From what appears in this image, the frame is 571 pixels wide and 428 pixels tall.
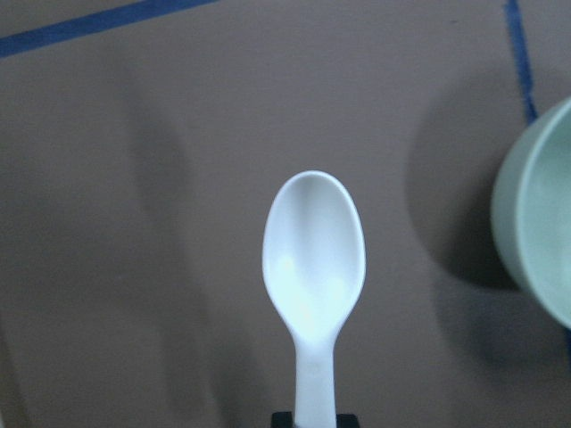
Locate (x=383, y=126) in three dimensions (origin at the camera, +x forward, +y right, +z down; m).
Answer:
(0.244, 0.057, -0.053)

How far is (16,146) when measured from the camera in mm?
225

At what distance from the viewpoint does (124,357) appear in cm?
23.7

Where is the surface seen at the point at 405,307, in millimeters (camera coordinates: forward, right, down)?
(252, 73, 55)

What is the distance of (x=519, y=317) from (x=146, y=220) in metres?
0.235

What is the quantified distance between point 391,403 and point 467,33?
8.98 inches

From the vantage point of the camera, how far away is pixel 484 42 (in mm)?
247

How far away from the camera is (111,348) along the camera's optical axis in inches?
9.31

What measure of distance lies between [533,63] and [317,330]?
221 mm

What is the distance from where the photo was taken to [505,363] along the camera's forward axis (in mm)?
260

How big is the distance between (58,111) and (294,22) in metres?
0.140

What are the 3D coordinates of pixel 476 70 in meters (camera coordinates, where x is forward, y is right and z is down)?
(0.247, 0.114, -0.087)

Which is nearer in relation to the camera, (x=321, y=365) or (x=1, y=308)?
(x=321, y=365)

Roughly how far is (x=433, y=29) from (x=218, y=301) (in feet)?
0.666

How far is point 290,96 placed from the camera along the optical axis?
0.239 m

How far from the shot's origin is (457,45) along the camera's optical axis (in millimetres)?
245

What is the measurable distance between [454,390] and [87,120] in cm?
27.0

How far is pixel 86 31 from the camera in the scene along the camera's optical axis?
22.6 centimetres

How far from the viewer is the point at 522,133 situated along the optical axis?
0.252 metres

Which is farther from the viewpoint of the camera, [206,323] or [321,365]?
[206,323]
